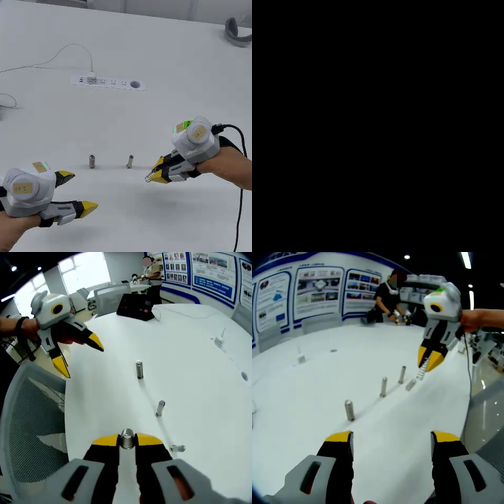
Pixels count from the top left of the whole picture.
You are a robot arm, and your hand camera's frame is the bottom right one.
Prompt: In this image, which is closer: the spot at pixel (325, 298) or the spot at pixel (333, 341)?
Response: spot at pixel (333, 341)

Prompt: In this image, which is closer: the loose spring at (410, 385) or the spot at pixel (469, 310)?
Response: spot at pixel (469, 310)

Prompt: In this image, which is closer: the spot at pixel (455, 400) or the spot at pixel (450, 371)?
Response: spot at pixel (455, 400)

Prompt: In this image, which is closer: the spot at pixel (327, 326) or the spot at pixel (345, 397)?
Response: spot at pixel (345, 397)

